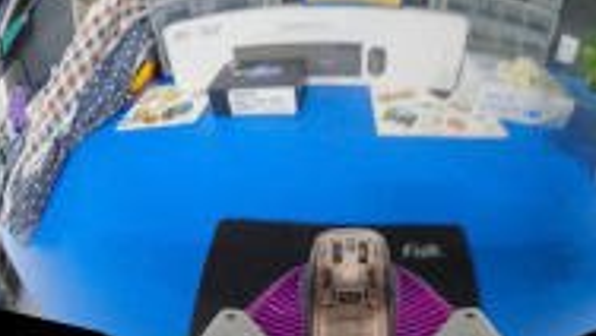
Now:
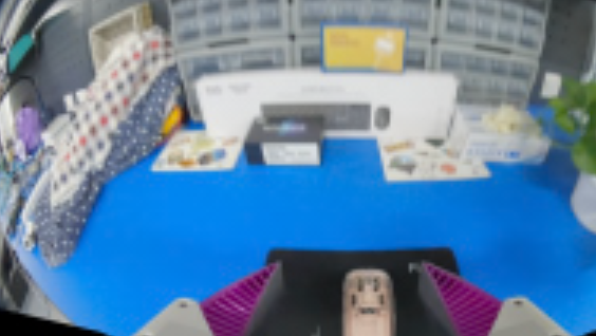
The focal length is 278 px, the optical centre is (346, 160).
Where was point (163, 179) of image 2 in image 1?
[125, 138]
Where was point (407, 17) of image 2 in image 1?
out of view
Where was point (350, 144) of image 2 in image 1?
[336, 91]
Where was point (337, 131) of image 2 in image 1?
[322, 77]
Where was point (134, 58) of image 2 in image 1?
[106, 13]
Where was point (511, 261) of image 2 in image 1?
[535, 245]
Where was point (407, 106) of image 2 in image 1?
[406, 48]
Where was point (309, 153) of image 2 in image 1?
[283, 100]
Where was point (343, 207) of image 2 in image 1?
[322, 166]
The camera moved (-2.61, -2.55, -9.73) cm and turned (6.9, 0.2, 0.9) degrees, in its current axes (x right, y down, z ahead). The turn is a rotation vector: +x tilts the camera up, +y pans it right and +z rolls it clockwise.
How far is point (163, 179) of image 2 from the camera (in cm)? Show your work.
Match in image 1: (125, 138)
Lens distortion: too large to triangulate
Estimated depth ≈ 48.1 cm
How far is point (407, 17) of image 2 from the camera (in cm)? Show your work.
Match in image 1: out of view, so can't triangulate
Estimated depth ≈ 49.4 cm
